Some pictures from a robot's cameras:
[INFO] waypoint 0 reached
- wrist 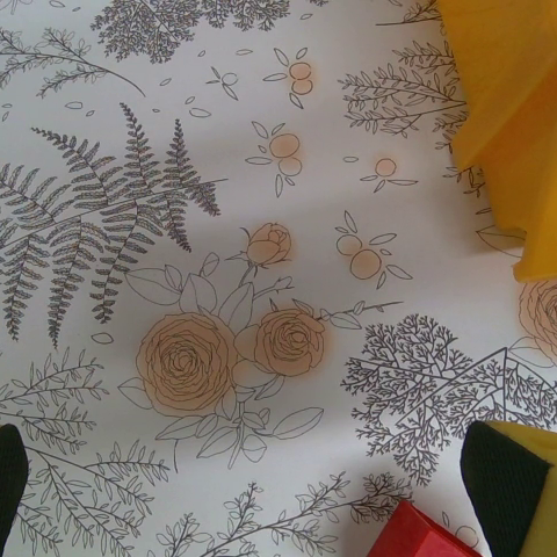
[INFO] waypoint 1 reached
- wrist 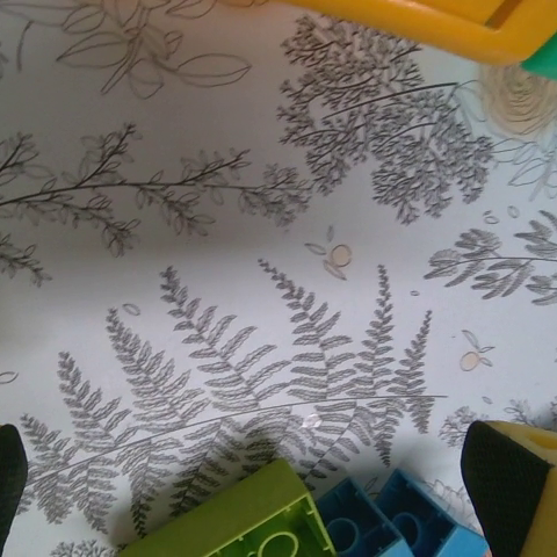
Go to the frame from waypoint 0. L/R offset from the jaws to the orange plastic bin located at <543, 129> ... right by 88 millimetres
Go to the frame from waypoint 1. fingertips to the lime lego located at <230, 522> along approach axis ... 21 millimetres
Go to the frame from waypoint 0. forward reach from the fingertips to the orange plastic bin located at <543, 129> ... 66 millimetres
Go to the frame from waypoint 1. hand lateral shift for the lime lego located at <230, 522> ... left by 3 millimetres
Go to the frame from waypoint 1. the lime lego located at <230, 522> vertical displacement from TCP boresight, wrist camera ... down by 53 millimetres
